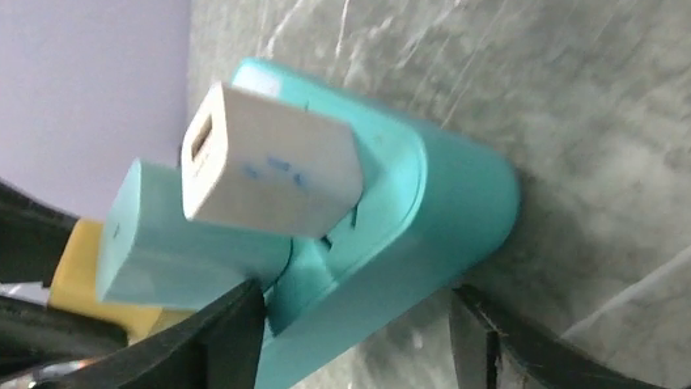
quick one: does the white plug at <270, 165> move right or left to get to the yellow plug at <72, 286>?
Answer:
left
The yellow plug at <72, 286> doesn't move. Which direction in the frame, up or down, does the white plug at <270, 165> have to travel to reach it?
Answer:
down
